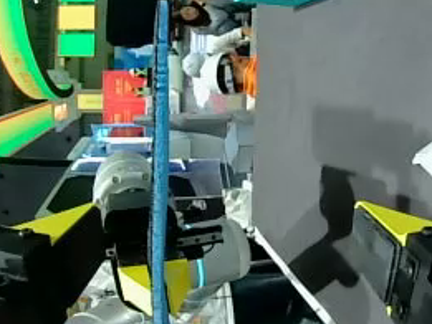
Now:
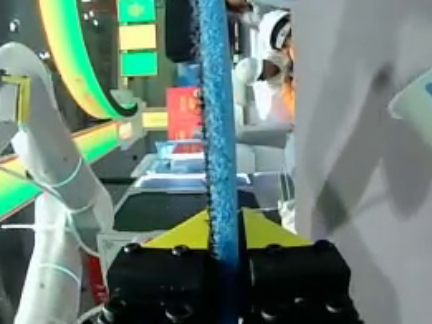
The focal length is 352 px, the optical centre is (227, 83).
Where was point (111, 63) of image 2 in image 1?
[48, 43]
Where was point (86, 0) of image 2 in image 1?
out of view
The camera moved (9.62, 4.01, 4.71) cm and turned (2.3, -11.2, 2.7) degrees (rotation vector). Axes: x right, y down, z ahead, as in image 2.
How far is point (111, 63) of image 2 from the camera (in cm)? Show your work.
Match in image 1: (48, 43)
Lens distortion: too large to triangulate
Depth by eye ≈ 751.5 cm
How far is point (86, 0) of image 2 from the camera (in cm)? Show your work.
Match in image 1: out of view, so can't triangulate
Depth by eye ≈ 715.7 cm
